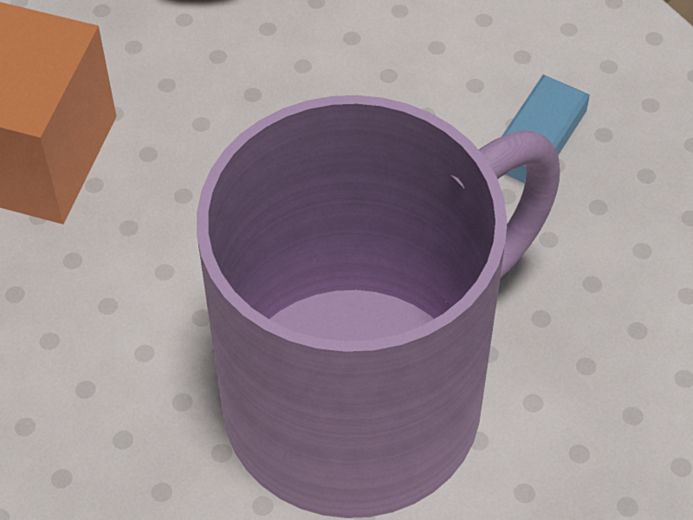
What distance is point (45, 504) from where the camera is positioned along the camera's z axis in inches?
19.11

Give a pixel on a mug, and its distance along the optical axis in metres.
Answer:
(359,266), 0.510 metres

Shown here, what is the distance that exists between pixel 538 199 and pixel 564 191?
0.068 metres

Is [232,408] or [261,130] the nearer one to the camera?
[261,130]

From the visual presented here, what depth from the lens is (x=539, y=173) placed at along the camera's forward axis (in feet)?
1.540

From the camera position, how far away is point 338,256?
1.655 feet

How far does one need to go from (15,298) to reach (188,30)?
125 millimetres

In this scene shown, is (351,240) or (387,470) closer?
(387,470)

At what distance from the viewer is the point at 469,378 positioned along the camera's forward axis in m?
0.444

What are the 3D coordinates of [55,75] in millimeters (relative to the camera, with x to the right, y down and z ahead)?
(-93, -59, 514)

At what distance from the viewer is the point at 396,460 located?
0.454 metres

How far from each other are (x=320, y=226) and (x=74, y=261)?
0.094m

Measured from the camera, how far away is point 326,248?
50.0 centimetres

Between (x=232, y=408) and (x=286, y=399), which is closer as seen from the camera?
(x=286, y=399)

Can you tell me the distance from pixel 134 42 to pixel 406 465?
208 millimetres

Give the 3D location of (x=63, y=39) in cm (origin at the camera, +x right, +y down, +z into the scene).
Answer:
(-9.2, -7.1, 52.3)

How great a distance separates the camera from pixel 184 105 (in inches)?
22.39

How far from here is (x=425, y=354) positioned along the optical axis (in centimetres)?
40.9
